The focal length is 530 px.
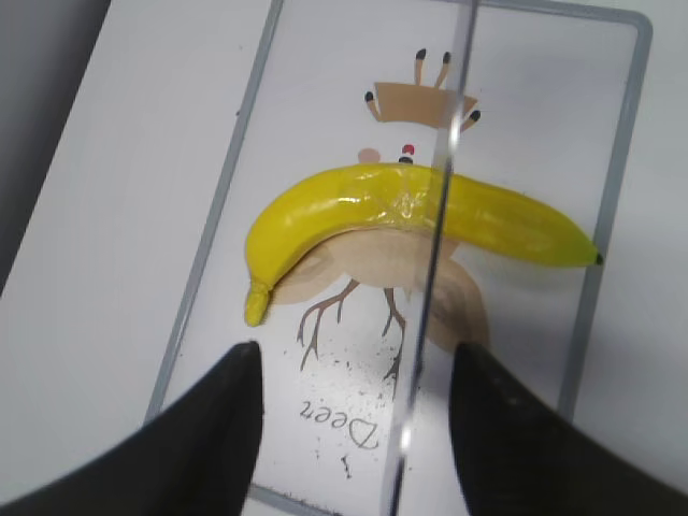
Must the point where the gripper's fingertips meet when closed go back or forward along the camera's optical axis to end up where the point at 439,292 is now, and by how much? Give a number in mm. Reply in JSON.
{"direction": "forward", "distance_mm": 164}

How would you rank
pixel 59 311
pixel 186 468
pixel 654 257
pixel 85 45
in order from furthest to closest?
pixel 85 45
pixel 59 311
pixel 654 257
pixel 186 468

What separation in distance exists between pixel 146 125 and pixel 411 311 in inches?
8.07

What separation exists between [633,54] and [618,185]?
0.071 meters

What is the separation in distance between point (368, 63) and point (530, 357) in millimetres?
186

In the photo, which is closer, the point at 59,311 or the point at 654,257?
the point at 654,257

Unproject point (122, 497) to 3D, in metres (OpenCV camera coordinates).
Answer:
(-0.027, 0.030, 0.063)

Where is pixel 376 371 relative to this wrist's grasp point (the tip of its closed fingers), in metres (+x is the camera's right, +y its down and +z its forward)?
(0.014, 0.038, 0.168)

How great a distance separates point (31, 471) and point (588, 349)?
33.7 centimetres

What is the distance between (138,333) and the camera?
0.325 m

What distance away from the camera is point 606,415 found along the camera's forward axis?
265mm

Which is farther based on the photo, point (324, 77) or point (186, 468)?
point (324, 77)

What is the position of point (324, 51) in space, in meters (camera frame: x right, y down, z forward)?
(-0.013, -0.114, 0.315)

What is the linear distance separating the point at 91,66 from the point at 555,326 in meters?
0.328

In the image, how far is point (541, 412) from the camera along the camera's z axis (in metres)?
0.088

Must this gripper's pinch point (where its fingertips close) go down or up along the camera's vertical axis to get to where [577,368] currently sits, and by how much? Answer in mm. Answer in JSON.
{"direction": "down", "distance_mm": 31}

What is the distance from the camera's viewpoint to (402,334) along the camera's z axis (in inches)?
11.28

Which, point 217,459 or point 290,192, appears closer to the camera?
point 217,459

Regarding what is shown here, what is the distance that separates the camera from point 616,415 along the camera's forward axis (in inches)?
10.40

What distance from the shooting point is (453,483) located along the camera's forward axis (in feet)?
0.898

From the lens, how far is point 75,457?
32.6 cm

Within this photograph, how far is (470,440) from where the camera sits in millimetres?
103

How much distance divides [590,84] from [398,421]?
0.677 feet

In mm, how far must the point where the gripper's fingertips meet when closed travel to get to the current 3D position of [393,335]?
170

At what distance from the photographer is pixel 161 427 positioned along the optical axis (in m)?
0.082

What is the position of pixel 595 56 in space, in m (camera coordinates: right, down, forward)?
(0.132, -0.099, 0.283)

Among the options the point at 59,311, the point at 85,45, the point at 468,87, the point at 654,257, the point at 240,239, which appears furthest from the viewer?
the point at 85,45
